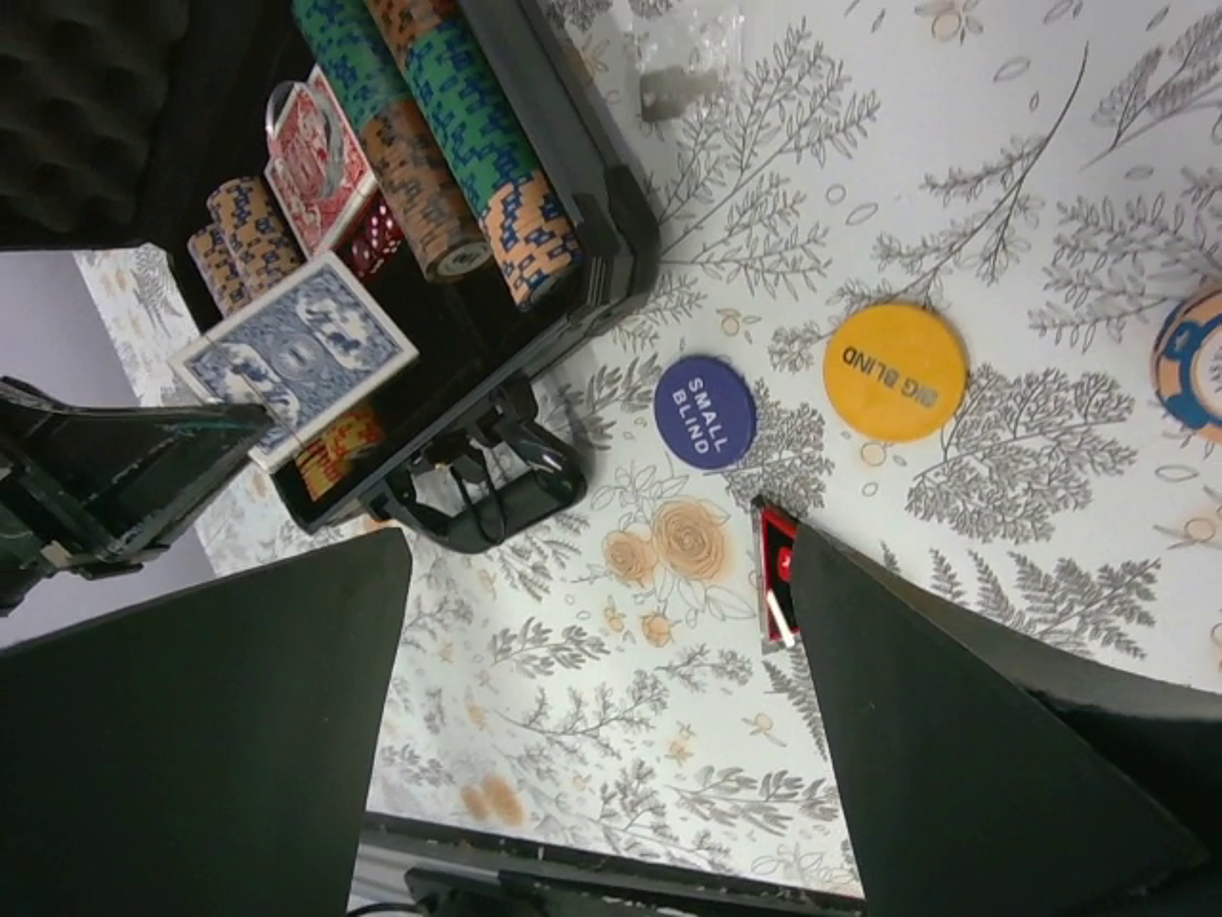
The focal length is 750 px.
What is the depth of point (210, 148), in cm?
40.5
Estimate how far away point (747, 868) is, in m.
0.379
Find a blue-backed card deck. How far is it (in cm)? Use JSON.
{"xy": [308, 352], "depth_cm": 34.8}
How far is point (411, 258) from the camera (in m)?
0.382
